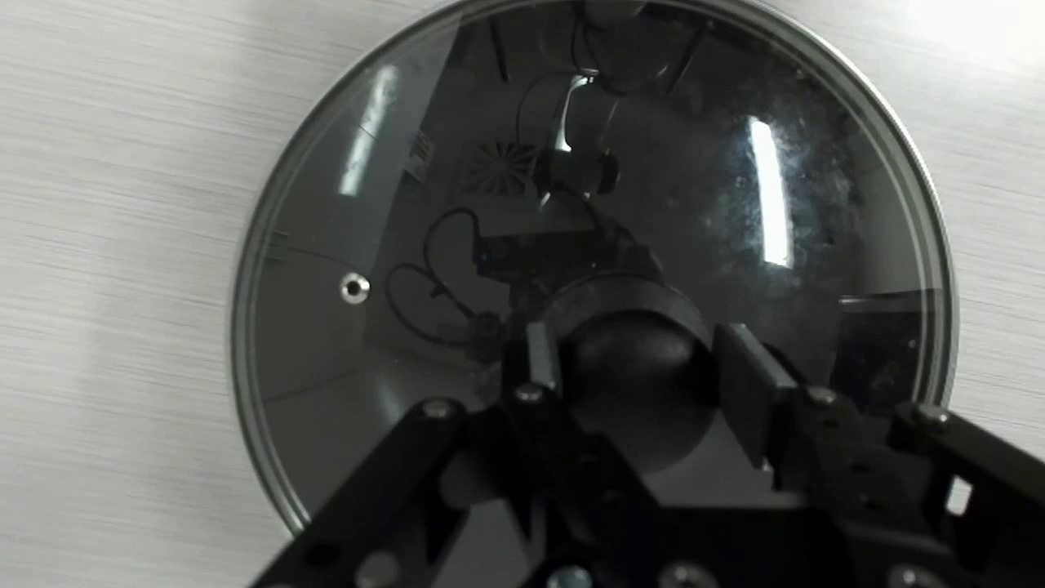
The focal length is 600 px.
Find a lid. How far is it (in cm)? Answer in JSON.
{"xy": [557, 141], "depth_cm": 21.3}
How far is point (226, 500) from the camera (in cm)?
33.2
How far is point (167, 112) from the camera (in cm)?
29.6
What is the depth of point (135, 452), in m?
0.325
